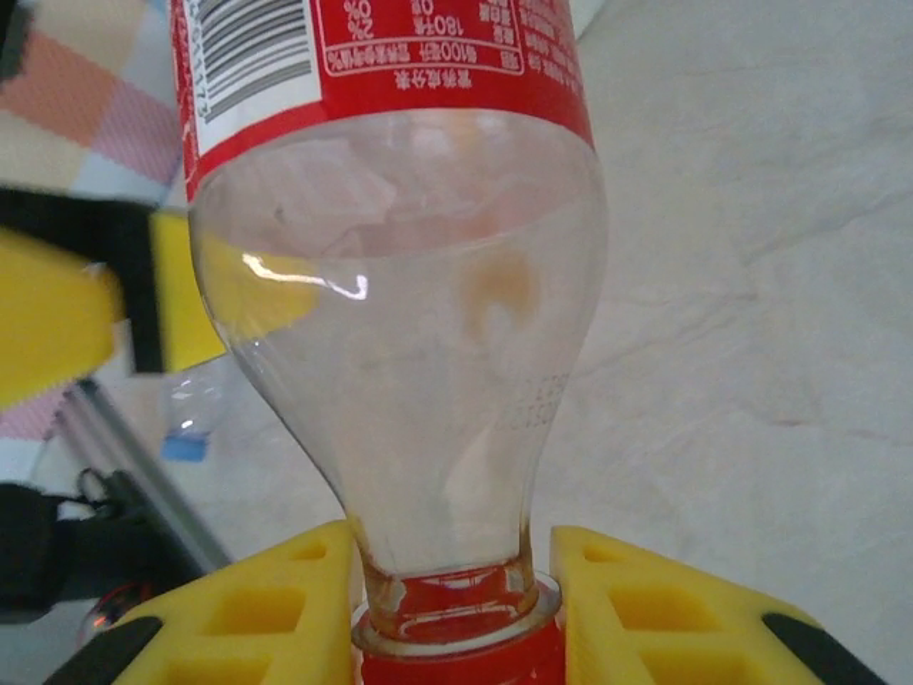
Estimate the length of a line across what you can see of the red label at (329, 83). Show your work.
Physical span ≈ 5.6 cm
Opposite edges: (179, 99), (575, 59)
Span in the image = √((575 − 179)² + (99 − 59)²) = 398 px
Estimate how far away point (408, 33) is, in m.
0.07
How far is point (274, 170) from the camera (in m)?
0.07
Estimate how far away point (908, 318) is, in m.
0.20
